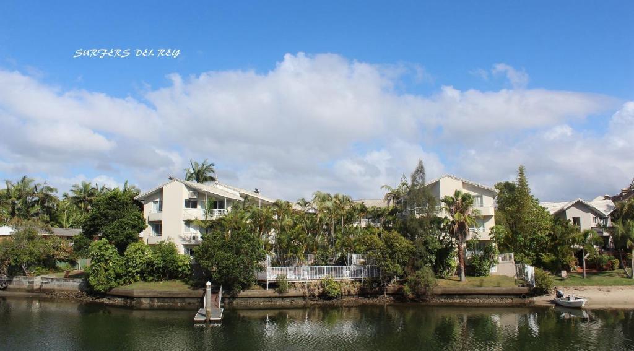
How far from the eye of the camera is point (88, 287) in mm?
41656

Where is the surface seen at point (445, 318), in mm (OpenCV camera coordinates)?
(9268, 10317, 32469)

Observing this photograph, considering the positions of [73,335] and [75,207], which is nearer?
[73,335]

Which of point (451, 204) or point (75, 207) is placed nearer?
point (451, 204)

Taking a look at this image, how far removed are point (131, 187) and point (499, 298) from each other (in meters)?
44.9

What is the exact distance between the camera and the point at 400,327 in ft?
98.6

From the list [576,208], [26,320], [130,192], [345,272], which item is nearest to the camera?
[26,320]

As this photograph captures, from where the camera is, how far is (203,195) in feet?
155

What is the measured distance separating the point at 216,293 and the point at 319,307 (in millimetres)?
8532

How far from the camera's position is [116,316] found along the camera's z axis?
3381 cm

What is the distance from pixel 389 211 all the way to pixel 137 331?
2552cm

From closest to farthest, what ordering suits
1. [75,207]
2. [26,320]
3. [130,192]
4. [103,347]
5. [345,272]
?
[103,347]
[26,320]
[345,272]
[130,192]
[75,207]

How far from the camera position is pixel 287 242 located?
135 feet

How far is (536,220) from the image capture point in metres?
45.0

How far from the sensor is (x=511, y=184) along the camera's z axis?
5256cm

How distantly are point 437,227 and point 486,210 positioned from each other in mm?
6816

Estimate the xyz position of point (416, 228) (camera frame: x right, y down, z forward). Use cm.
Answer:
(878, 468, 3953)

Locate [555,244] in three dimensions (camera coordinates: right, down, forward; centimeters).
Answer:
(2314, 668, 4375)

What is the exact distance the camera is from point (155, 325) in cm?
3061

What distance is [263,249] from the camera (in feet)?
131

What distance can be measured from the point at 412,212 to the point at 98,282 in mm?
28345

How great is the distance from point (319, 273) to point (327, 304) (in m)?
2.65

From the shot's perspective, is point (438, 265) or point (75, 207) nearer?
point (438, 265)
